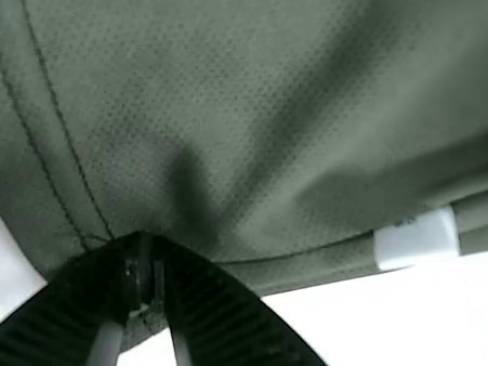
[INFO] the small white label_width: 1.4cm
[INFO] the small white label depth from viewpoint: 15.2cm
